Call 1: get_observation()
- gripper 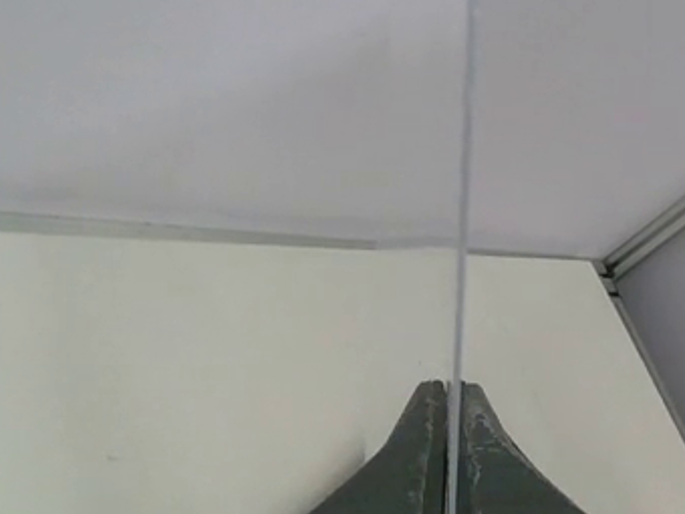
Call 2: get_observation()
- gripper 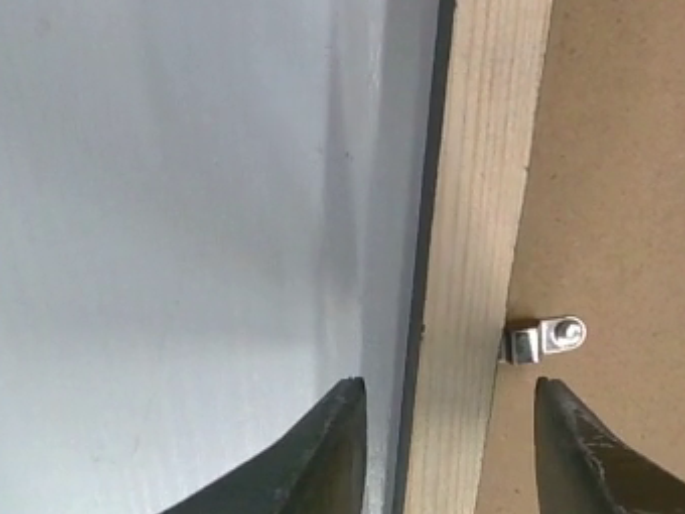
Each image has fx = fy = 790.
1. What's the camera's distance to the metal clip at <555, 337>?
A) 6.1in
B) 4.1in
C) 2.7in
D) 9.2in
A
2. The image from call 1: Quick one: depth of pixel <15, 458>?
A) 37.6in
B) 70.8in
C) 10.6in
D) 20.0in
D
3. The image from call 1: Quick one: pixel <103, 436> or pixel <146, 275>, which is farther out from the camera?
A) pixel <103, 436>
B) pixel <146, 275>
B
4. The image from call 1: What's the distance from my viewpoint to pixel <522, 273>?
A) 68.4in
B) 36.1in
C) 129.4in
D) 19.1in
B
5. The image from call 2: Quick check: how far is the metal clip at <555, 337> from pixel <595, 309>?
0.4in
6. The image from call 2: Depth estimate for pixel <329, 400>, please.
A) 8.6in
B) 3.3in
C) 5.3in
C
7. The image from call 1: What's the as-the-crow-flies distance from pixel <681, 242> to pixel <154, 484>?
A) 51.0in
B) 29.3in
B
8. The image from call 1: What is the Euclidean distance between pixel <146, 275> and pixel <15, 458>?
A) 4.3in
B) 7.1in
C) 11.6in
B
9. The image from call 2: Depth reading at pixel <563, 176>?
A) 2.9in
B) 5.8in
B
